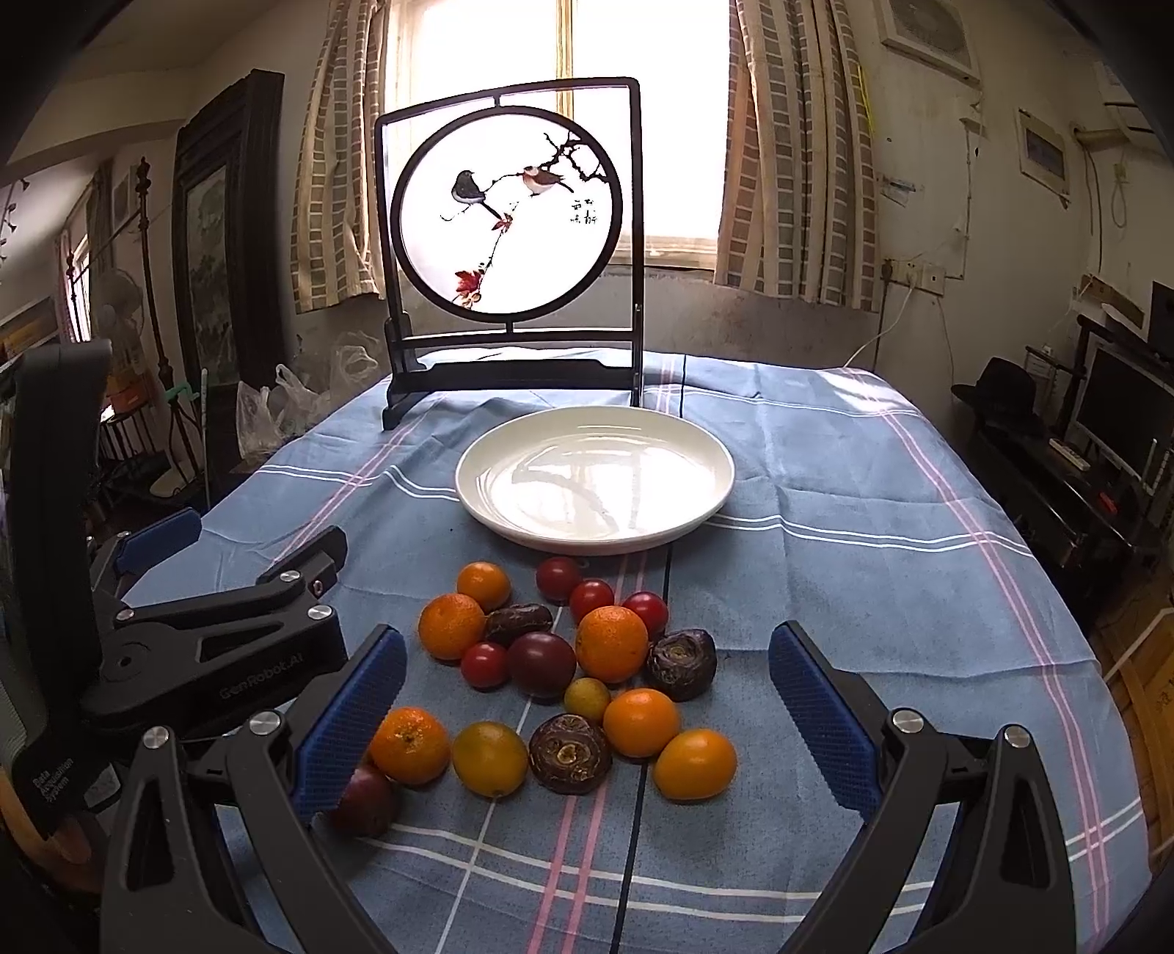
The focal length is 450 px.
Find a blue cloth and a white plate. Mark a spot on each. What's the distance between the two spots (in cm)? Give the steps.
Blue cloth: at (853, 528), depth ≈ 36.7 cm
White plate: at (585, 481), depth ≈ 43.1 cm
Gap across the image ≈ 25.2 cm
Depth gap = 43.1 − 36.7 = 6.4 cm
Total distance = √(gap across the image² + depth gap²) = √(25.2² + 6.4²) = 26.0 cm
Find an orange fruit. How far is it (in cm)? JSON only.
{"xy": [642, 720], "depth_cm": 20.2}
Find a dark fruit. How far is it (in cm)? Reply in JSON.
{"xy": [569, 746], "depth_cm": 19.8}
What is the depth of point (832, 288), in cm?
88.8
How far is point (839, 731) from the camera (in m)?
0.07
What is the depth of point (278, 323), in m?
1.30
